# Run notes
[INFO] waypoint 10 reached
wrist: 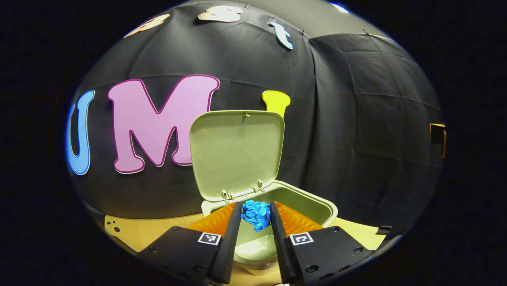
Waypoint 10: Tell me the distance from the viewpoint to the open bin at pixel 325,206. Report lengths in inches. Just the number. 7.1
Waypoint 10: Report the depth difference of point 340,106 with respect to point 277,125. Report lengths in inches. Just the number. 11.9
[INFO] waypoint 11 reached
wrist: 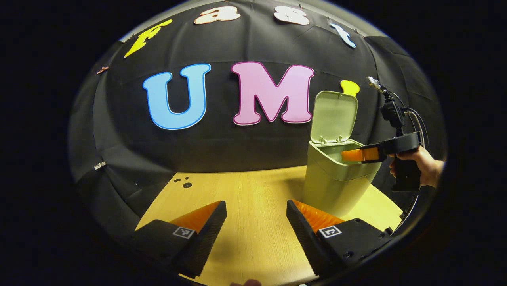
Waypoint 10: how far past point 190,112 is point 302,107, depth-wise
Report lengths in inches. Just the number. 10.6
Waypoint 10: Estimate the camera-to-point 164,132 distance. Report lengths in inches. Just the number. 10.7
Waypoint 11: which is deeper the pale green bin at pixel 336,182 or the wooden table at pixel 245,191 wooden table
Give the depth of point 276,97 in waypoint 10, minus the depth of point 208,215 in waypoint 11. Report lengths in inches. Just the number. 14.0
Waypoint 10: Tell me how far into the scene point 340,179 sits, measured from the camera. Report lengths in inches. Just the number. 23.0
